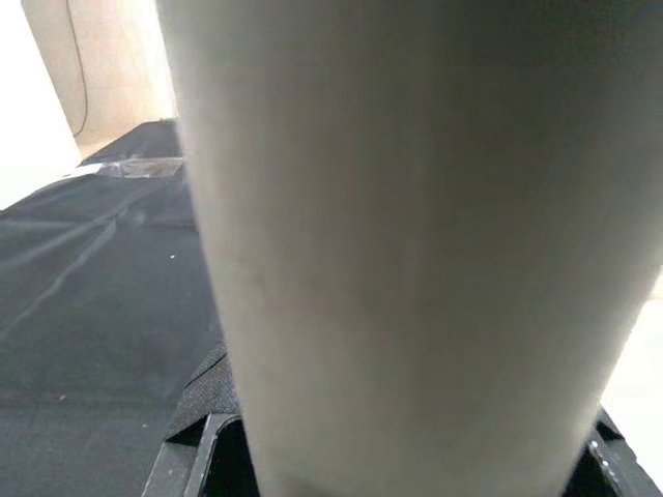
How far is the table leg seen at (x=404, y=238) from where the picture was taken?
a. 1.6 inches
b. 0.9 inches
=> a
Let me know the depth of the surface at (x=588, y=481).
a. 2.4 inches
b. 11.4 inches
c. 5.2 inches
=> a
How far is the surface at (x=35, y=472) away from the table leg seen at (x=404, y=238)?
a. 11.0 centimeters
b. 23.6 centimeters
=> b
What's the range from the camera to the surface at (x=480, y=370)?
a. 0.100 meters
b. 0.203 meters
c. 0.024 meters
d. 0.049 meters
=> d
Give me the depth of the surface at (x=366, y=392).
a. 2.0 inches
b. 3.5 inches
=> a
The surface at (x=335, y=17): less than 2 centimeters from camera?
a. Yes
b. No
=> b
